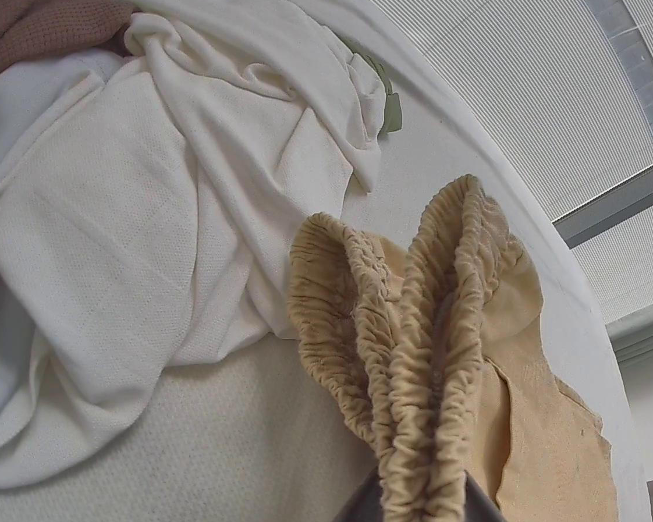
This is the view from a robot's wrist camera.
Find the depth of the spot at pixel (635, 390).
Around 104.6 centimetres

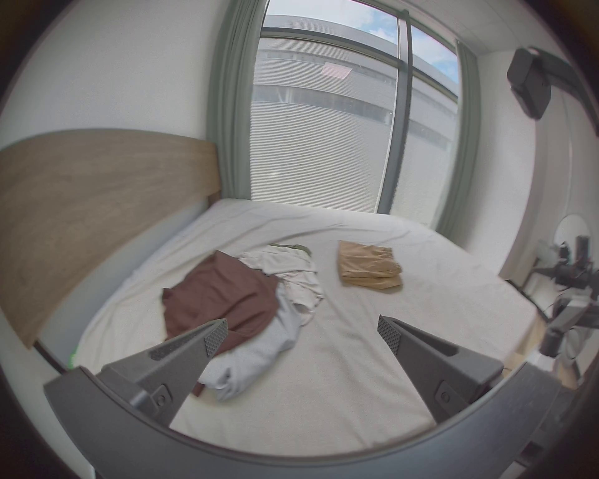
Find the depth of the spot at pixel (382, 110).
Around 118.6 centimetres

